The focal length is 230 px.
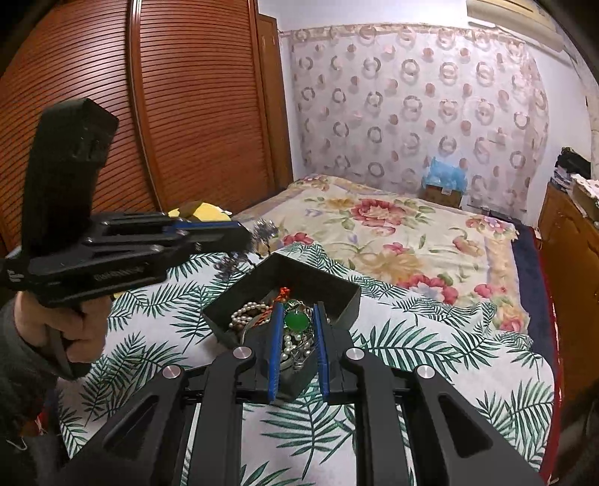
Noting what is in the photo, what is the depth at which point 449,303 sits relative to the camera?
570mm

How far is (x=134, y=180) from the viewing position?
2.325ft

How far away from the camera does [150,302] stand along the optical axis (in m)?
0.33

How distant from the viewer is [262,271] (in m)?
0.29

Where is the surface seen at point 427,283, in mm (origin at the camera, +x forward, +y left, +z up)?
(651, -412, -101)

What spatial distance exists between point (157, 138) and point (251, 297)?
816 millimetres

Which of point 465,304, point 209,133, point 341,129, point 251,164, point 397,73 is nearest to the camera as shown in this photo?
point 465,304

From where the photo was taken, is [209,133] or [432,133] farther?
[432,133]

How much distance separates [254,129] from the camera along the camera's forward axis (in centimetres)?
112.1

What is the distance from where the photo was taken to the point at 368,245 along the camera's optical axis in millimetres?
856

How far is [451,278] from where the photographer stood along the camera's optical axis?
653 mm

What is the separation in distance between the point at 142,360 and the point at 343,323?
0.27 m

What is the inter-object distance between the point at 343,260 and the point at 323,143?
5.354 feet

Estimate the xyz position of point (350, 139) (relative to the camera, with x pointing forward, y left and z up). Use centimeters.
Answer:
(185.5, -46.3, 101.2)

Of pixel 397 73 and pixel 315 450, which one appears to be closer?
pixel 315 450

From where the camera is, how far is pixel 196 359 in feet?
0.78

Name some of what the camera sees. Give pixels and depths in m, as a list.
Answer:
- black jewelry box [339,299]: 0.258 m
- palm-leaf cloth [431,359]: 0.204 m
- floral bed [393,232]: 0.926 m
- green pendant [296,320]: 0.120 m

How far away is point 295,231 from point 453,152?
1.51m
